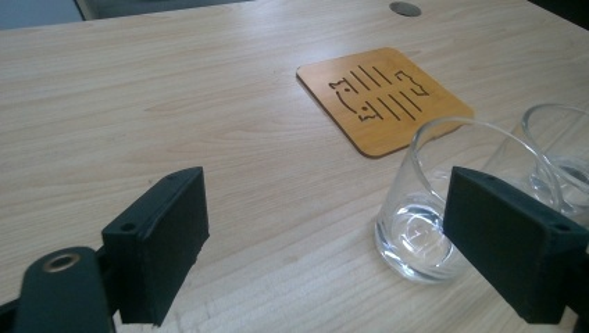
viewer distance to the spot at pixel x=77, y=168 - 226 mm
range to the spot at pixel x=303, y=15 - 412 mm
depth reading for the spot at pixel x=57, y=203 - 207 mm
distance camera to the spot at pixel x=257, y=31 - 375 mm
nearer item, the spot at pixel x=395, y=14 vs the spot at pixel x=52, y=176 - the spot at pixel x=52, y=176
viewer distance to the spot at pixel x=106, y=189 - 217 mm
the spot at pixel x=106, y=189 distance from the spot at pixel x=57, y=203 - 31 mm
